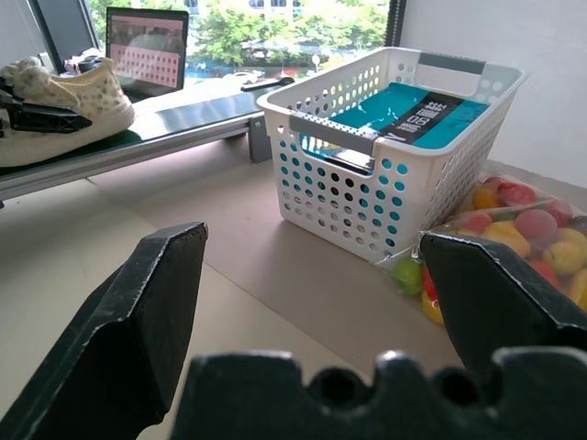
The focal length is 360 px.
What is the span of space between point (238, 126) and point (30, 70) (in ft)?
0.73

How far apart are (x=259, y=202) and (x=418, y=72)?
29.0cm

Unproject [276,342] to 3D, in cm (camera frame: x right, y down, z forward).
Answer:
(-1.2, 9.4, 28.2)

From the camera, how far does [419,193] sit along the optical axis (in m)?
0.27

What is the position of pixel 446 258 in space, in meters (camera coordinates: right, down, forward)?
(0.038, 0.009, 0.089)

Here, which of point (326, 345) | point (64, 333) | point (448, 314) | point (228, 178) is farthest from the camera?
point (228, 178)

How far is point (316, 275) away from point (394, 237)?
0.08 meters

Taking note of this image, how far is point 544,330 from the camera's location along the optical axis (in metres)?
0.06

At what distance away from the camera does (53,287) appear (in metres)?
0.33

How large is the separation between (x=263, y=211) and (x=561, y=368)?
0.38 m

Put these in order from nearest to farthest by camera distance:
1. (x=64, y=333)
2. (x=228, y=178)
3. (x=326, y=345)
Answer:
(x=64, y=333) → (x=326, y=345) → (x=228, y=178)

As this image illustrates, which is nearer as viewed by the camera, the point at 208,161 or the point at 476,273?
the point at 476,273

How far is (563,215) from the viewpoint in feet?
1.03

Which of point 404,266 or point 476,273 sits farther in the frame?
point 404,266

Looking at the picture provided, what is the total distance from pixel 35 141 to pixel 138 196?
128 millimetres

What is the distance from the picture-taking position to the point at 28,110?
0.34 m

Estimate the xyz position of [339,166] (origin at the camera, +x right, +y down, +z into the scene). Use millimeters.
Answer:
(41, -45, 309)

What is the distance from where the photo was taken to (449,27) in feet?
2.08

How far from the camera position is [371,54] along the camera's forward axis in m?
0.44

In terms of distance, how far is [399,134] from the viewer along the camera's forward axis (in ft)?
1.25

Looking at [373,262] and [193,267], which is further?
[373,262]

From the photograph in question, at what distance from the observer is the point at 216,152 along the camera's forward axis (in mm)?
550

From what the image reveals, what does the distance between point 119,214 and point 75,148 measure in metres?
0.09
